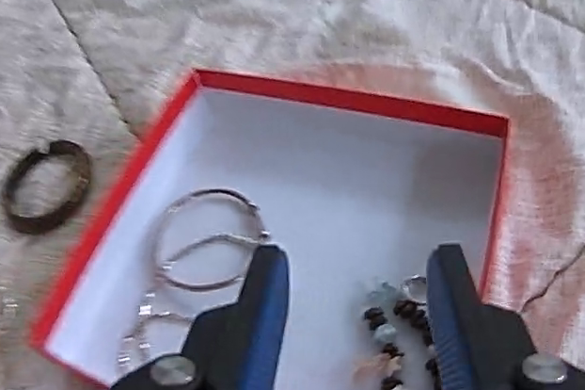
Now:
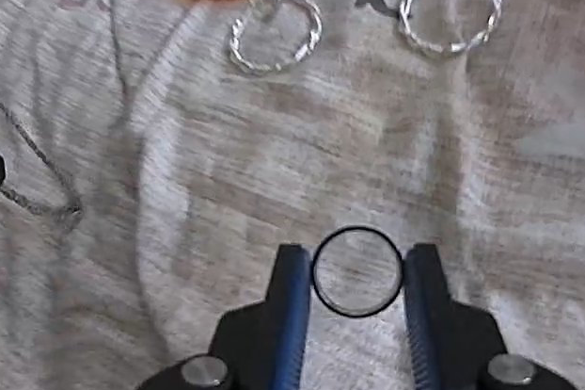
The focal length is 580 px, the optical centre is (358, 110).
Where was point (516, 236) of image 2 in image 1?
out of view
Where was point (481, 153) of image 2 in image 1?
out of view
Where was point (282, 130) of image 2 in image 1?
out of view
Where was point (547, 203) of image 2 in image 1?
out of view
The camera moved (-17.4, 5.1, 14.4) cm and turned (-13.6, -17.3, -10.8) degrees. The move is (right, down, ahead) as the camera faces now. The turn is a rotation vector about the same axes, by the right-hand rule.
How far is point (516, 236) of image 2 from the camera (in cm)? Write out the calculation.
In image 1: out of view, so can't triangulate
Depth by eye ≈ 16.1 cm
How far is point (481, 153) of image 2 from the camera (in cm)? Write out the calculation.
In image 1: out of view, so can't triangulate
Depth by eye ≈ 17.9 cm
